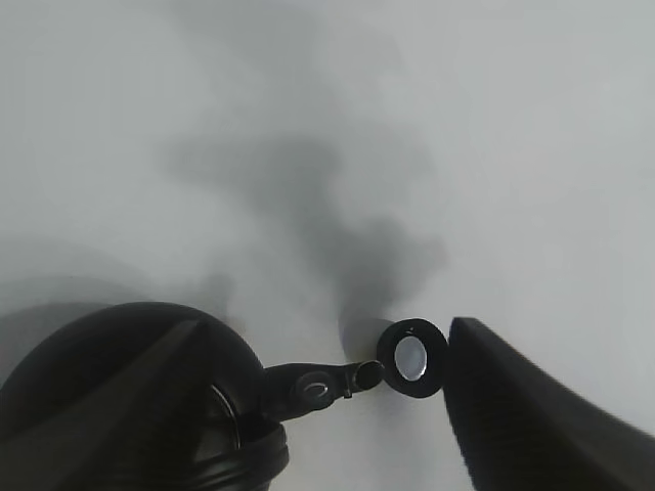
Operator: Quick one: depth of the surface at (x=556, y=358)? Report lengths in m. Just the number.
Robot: 0.422
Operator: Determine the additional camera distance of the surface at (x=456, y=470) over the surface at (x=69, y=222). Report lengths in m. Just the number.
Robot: 0.067
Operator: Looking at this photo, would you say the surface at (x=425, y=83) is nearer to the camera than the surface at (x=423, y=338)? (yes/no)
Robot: no
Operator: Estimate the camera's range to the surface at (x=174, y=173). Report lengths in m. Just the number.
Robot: 0.327
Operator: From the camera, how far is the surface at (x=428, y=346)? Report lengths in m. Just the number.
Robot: 0.364
